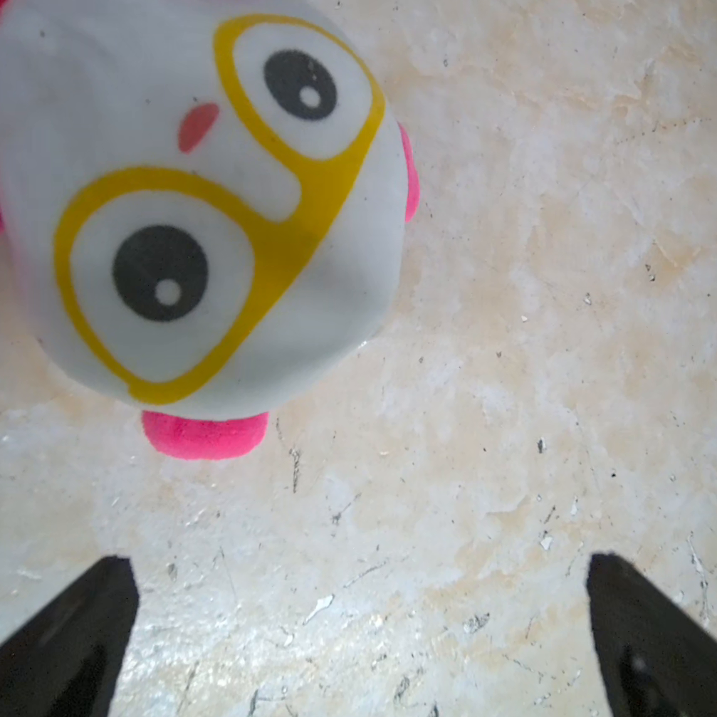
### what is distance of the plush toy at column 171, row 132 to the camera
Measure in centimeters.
10.6 centimetres

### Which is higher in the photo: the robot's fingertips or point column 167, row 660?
the robot's fingertips

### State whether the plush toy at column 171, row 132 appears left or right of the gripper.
left

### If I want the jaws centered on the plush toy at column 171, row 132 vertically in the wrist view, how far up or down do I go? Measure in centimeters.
7.3 centimetres up

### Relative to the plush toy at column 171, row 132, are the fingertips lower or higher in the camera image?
lower

